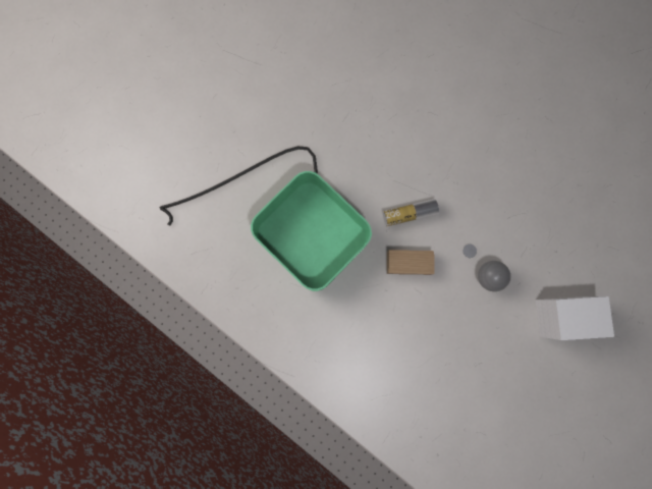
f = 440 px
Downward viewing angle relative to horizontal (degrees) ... 83
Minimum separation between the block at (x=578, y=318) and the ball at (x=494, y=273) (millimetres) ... 48
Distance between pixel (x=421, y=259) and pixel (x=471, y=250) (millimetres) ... 74
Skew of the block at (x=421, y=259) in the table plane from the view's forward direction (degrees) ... 88
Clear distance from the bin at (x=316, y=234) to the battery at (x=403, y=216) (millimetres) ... 27
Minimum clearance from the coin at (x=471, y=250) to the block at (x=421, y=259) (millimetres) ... 43
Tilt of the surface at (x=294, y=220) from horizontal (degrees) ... 0
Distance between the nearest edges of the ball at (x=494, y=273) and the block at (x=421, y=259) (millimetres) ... 56
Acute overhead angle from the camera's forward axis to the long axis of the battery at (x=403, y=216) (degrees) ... 73
